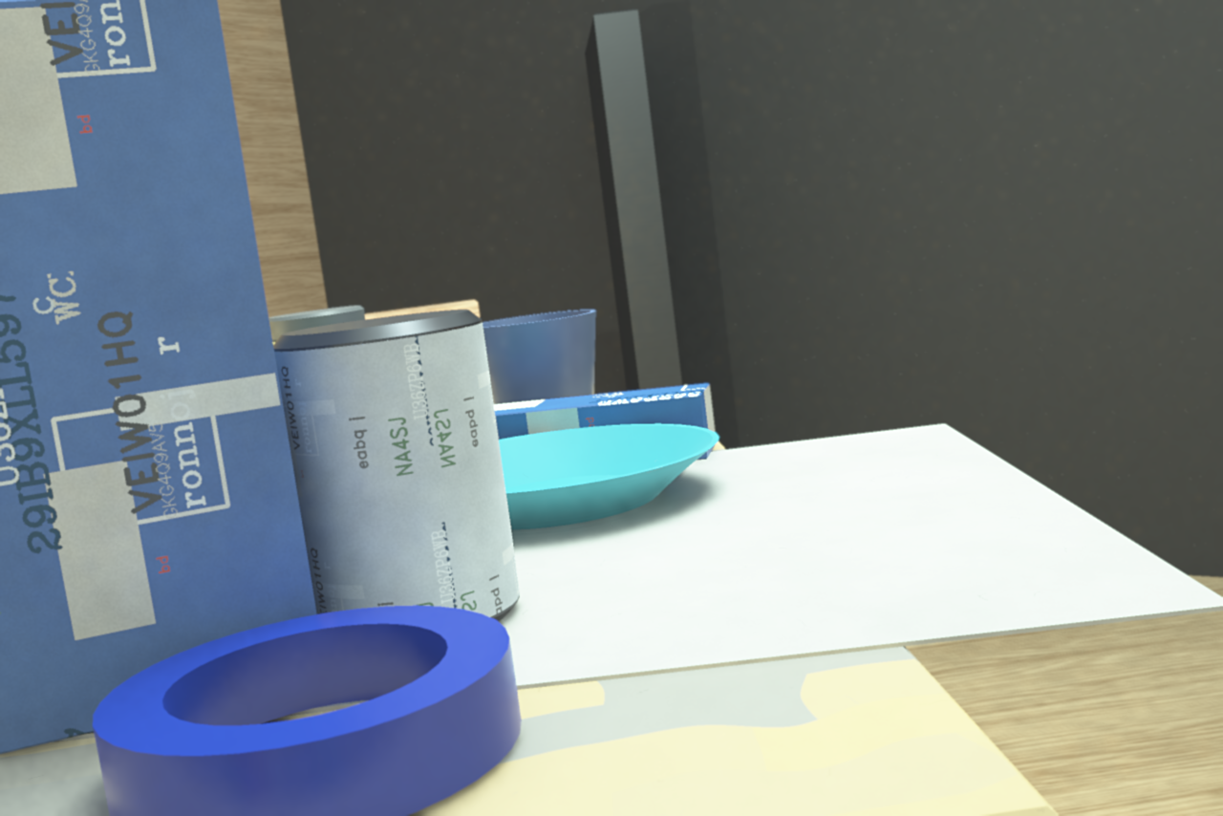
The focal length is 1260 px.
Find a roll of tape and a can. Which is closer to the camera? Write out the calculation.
Roll of tape: at (322, 753), depth ≈ 29.0 cm
Can: at (398, 463), depth ≈ 41.6 cm
Comparison: 29.0 < 41.6
Closer to the camera: roll of tape
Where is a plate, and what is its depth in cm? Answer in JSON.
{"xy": [594, 462], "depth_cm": 68.6}
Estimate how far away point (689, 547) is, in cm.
51.6
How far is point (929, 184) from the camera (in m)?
3.099
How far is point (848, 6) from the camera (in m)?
3.135
